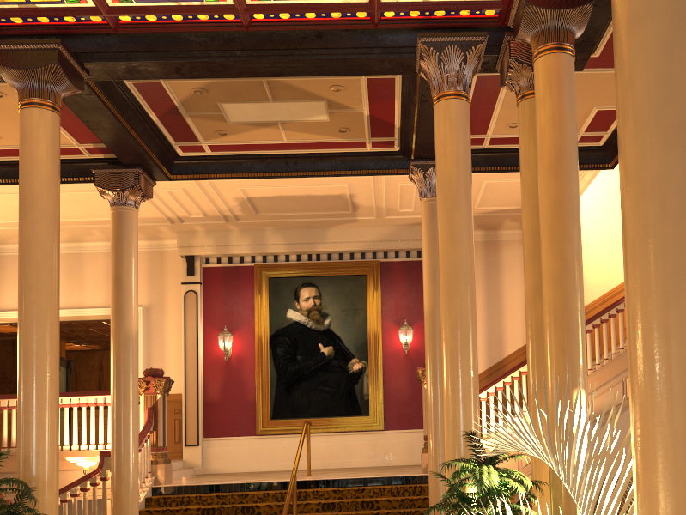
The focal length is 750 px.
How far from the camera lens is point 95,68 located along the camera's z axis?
26.8 feet

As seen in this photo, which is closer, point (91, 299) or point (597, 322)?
point (597, 322)

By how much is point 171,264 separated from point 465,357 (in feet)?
33.6

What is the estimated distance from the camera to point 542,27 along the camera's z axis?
22.0 ft

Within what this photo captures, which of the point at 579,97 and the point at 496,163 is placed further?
the point at 496,163

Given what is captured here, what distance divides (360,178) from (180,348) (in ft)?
18.3

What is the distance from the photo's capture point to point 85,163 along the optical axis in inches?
448

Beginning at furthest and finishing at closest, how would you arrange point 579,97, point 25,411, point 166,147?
point 166,147, point 579,97, point 25,411

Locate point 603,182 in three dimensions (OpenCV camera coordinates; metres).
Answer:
(5.47, -1.60, 15.80)

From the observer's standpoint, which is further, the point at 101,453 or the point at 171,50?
the point at 101,453

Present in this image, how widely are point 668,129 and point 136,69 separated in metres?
7.45

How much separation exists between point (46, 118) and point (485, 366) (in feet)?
32.6

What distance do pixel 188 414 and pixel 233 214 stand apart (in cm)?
401

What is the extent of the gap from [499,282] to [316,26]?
8781mm

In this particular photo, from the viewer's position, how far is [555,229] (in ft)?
20.5

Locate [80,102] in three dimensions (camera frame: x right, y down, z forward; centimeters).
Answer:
(-285, -163, 892)

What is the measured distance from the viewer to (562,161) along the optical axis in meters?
6.37

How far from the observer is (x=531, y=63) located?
7.36 metres

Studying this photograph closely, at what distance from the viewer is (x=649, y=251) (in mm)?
1433

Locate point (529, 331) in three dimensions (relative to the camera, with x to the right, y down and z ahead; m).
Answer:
(1.78, 0.69, 6.97)

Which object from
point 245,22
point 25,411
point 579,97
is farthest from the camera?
point 579,97

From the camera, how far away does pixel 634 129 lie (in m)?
1.52

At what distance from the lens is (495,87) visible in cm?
921
